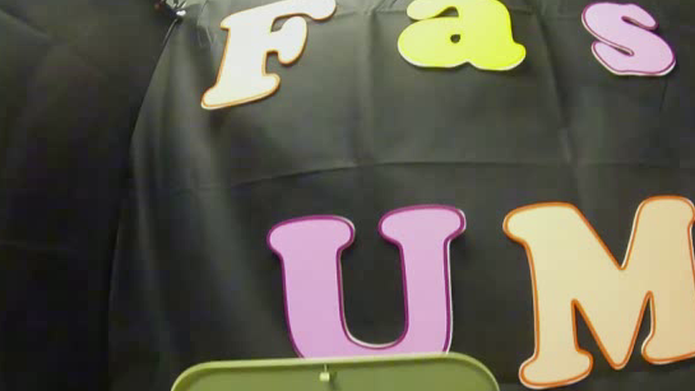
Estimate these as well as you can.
Depth of the point at (341, 251) from the viewer? (in mm)
=> roughly 617 millimetres
How far off is the point at (505, 366) from whoever took this picture? (in mm)
=> roughly 505 millimetres
Is the point at (630, 163) less than 960 millimetres out from the lens? (Y/N)
=> Y
I need the actual distance from the point at (341, 251) to the point at (598, 78), not the on-screen one. (in mm)
=> roughly 565 millimetres
From the camera, how far is the point at (460, 167)? (in mm)
=> roughly 600 millimetres
In this picture, how far from the camera is the point at (593, 59)? (in mm)
=> roughly 610 millimetres
